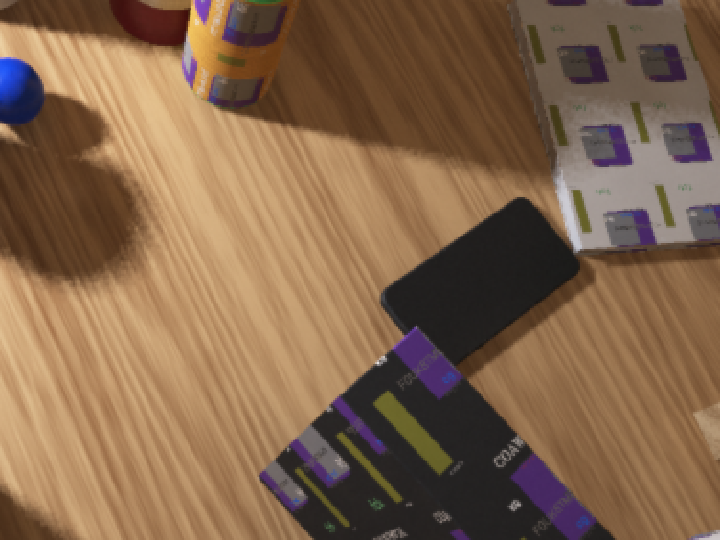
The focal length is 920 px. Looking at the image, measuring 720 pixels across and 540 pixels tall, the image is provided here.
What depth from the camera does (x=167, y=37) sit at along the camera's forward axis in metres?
0.668

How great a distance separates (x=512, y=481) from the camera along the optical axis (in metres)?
0.408

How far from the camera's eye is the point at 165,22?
0.652 m

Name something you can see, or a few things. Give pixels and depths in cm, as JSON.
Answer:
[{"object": "can", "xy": [242, 8], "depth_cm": 57.3}]

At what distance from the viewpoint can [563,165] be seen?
2.365ft

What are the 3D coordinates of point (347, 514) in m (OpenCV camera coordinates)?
(-0.006, 0.132, 0.488)

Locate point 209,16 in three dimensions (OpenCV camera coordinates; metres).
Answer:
(-0.095, -0.158, 0.592)

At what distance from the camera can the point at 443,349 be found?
636 mm

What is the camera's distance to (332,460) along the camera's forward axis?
1.494 ft

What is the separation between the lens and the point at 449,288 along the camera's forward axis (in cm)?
65.6

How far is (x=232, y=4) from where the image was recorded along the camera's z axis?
572 mm
